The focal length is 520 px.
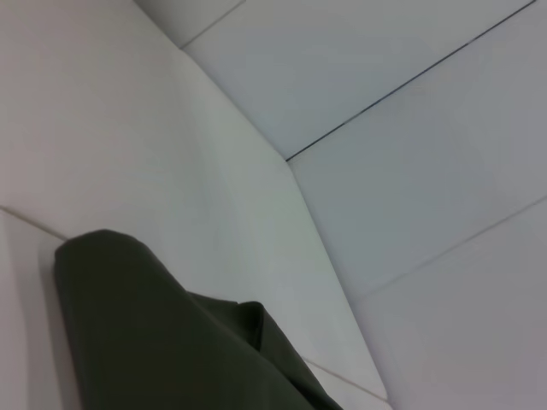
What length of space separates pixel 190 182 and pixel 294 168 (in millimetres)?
605

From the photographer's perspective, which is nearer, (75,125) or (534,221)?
(75,125)

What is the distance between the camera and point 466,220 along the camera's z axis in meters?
0.961

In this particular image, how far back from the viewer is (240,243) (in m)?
0.660

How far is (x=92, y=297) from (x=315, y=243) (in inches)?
28.59

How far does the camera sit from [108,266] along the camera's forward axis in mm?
339

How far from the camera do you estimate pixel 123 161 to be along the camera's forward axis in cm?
50.1

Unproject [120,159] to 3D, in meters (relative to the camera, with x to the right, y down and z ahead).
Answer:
(-0.140, -0.047, 0.496)

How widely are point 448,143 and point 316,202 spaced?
0.969 ft

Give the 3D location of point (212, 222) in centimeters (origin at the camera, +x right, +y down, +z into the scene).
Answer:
(-6.5, 1.7, 61.3)

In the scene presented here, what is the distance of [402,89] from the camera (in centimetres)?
113.0

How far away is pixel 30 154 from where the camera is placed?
0.380 metres

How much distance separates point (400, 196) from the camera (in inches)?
41.20

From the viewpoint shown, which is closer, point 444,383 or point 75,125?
point 75,125

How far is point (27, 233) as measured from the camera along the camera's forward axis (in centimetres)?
33.4

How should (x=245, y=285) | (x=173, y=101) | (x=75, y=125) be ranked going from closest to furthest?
(x=75, y=125) < (x=245, y=285) < (x=173, y=101)

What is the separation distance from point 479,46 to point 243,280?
2.552 ft

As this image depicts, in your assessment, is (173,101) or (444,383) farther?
(444,383)

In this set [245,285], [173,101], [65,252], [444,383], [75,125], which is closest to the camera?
[65,252]

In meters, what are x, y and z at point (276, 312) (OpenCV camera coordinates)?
(0.011, 0.128, 0.641)

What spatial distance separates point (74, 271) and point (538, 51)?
39.08 inches

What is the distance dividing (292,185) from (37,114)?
75.6cm

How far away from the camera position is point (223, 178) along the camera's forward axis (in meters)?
0.739
